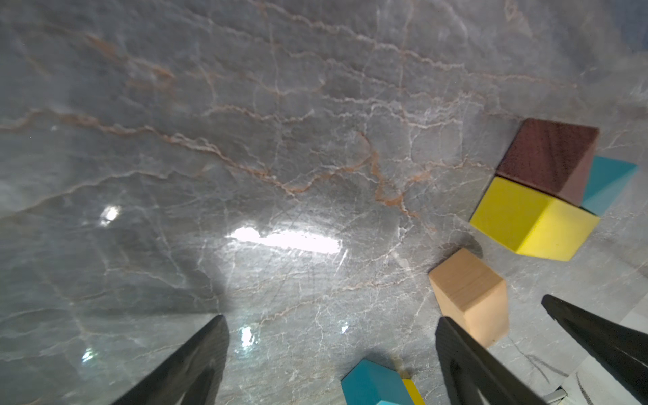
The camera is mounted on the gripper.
finger alignment to the yellow brick at <536, 224>	Right: 97 millimetres, up: 31 millimetres
end effector to the yellow brick at <536, 224> axial	28 millimetres
